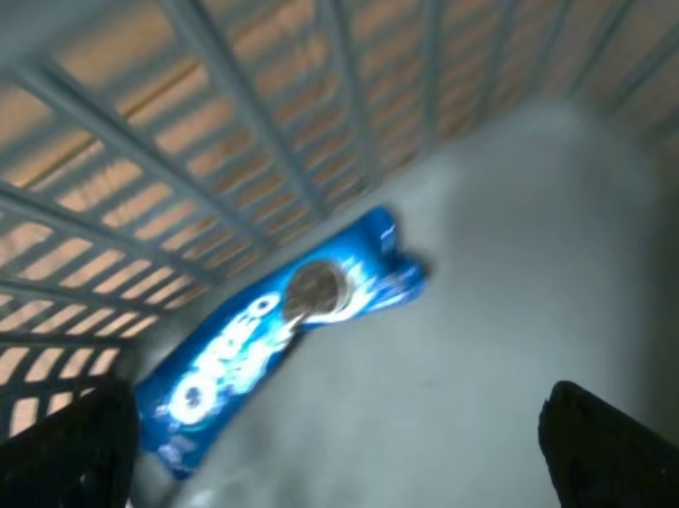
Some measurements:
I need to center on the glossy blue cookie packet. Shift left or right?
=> left
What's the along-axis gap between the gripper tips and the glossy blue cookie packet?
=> 145 mm
